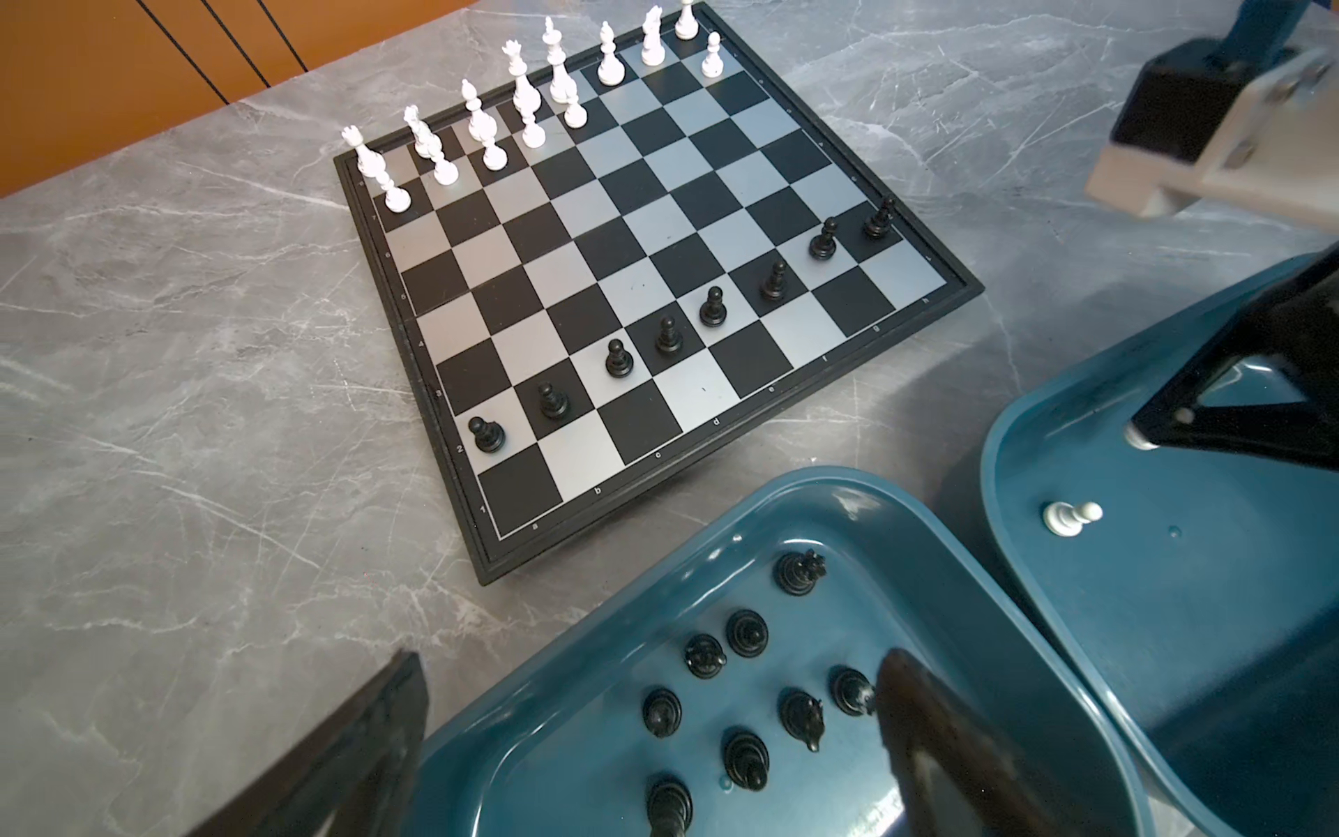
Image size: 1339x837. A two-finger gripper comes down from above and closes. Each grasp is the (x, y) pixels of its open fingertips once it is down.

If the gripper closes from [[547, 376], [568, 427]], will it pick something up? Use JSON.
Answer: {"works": true}

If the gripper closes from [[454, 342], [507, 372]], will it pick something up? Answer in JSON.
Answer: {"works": false, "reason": "misses"}

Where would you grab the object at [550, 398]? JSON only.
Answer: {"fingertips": [[536, 389], [578, 416]]}

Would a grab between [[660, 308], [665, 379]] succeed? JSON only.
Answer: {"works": true}

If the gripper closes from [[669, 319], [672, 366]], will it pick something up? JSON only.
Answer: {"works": true}

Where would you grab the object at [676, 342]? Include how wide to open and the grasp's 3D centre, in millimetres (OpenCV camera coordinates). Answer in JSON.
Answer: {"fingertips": [[629, 316], [711, 367]], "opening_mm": 56, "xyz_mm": [9, -36, 266]}

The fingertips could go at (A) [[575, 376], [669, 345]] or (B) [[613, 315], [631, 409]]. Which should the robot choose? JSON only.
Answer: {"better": "B", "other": "blocked"}

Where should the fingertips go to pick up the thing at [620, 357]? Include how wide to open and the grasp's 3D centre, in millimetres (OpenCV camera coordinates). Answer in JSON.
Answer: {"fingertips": [[589, 372], [651, 356]], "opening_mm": 36, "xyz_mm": [-18, -24, 264]}

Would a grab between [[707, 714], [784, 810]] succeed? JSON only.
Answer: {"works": true}

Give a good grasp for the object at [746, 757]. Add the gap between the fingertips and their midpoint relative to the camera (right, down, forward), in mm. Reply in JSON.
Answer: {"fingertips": [[717, 721], [776, 797]], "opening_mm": 36, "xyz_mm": [42, 147, 211]}

